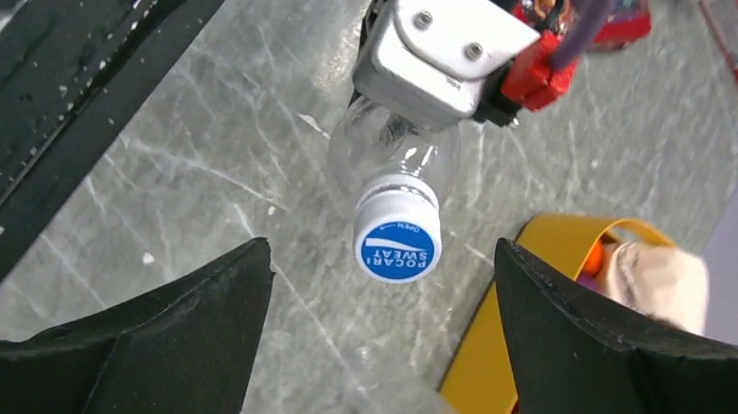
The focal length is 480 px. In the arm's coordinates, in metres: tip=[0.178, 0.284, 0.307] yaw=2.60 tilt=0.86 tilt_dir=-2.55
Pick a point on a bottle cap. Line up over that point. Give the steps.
Bottle cap: pixel (398, 243)
Spot straight below the gripper: (369, 244)
Error right in the image ≈ 0.009 m
Error up in the image ≈ 0.000 m
Image right, in the arm's axes = (cos(yaw), sin(yaw)) = (cos(2.60), sin(2.60)) = (-0.857, 0.516)
Image up, in the arm's axes = (-sin(yaw), cos(yaw)) = (-0.516, -0.857)
Move = error right · image right + error up · image up = 0.009 · (-0.857, 0.516) + 0.000 · (-0.516, -0.857) = (-0.008, 0.005) m
New position = tip + move = (0.178, 0.284) + (-0.008, 0.005) = (0.170, 0.289) m
Length of the move = √((-0.008)² + 0.005²) = 0.009 m
Already lined up (within 0.02 m)? 0.009 < 0.02, so yes
